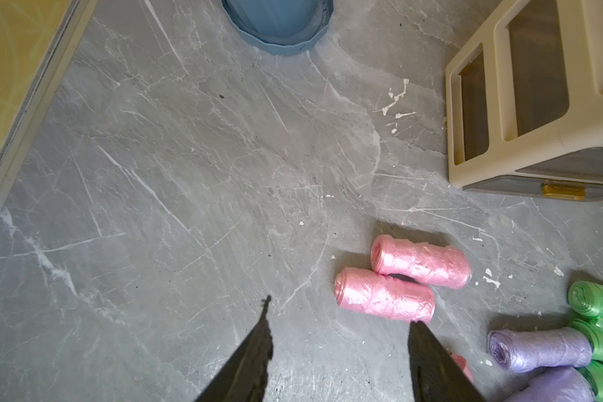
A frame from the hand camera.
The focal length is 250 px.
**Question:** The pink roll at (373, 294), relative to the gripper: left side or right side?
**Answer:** right

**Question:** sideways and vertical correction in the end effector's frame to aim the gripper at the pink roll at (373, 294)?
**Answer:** 1.4in right; 4.1in down

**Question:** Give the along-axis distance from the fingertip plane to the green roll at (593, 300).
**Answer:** about 5.7in

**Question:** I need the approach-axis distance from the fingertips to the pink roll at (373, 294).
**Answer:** about 4.5in

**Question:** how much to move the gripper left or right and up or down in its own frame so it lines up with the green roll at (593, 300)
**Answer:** 11.7in right; 5.7in down

